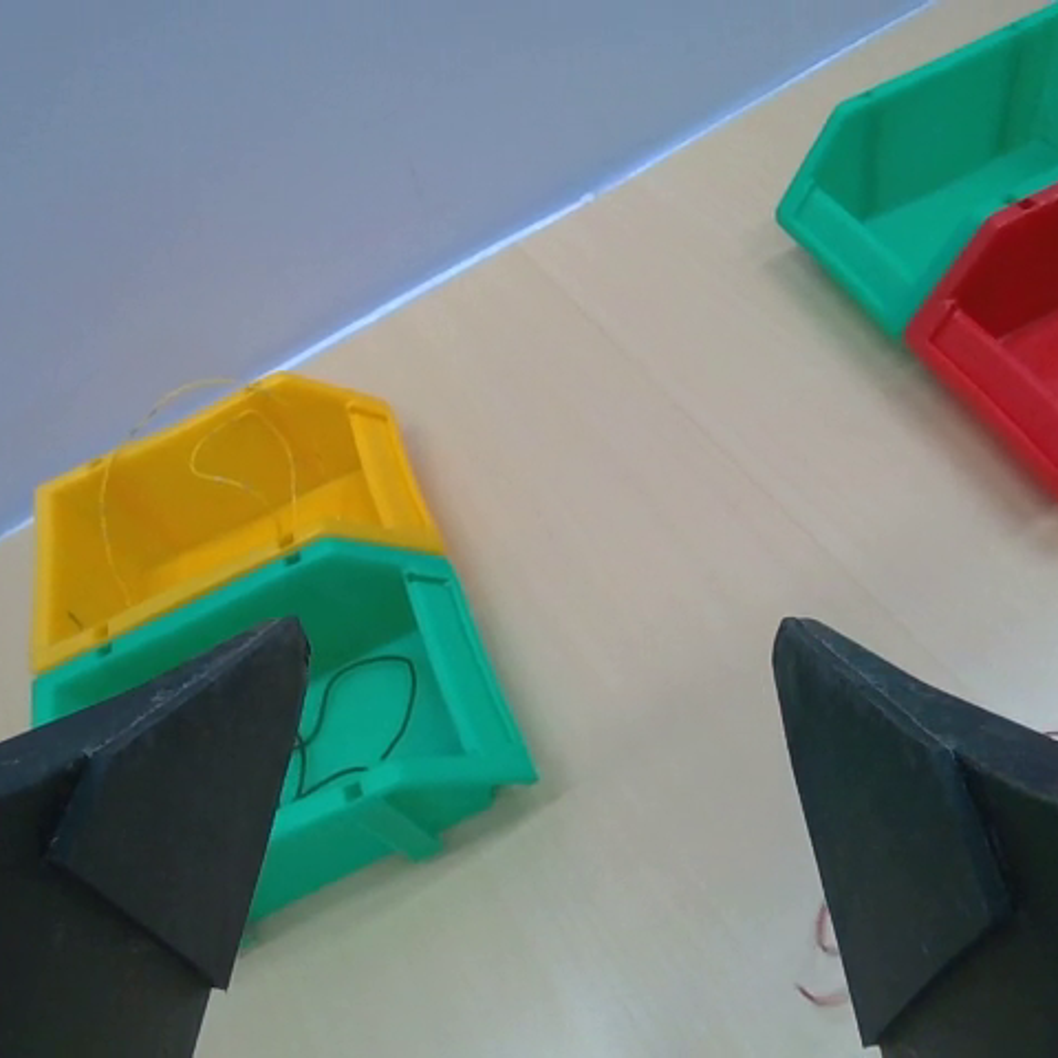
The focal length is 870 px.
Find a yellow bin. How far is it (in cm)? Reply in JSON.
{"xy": [294, 461], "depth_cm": 47.2}
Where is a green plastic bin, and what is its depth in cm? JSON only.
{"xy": [915, 159], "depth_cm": 48.5}
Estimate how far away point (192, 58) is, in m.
0.434
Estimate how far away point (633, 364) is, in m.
0.493
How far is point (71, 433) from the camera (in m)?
0.533
